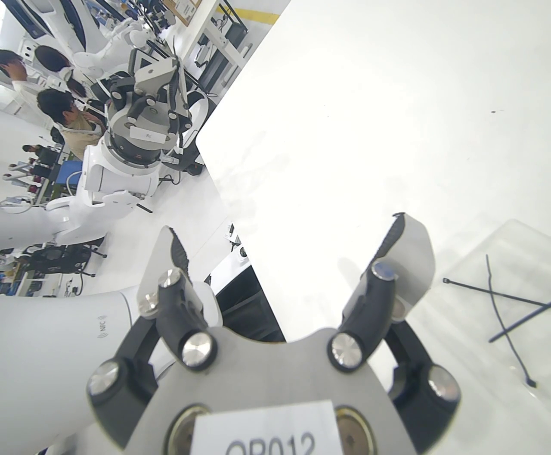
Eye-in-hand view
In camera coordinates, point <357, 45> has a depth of 12.9 in.
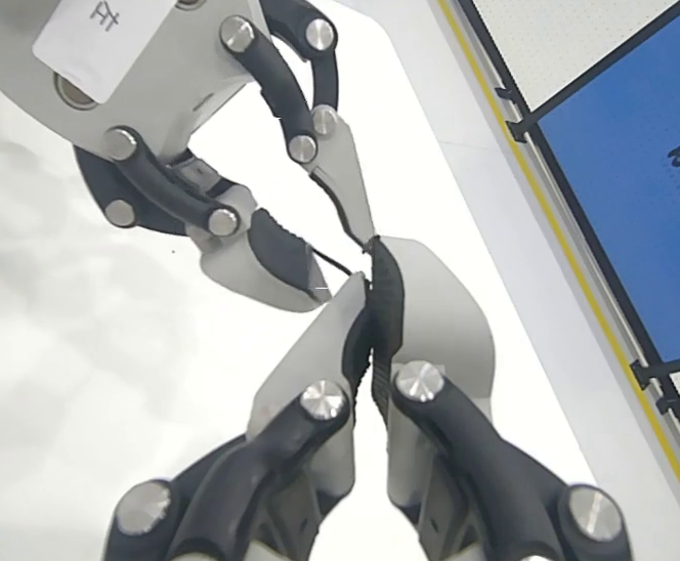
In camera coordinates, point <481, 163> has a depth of 76.7 in.
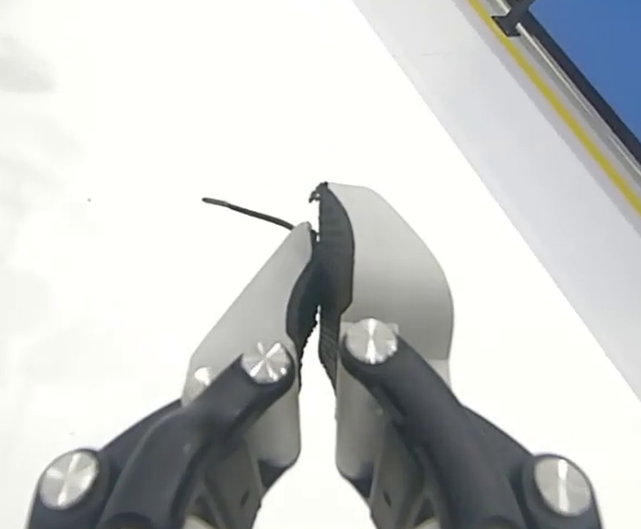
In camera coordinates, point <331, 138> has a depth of 18.0 in.
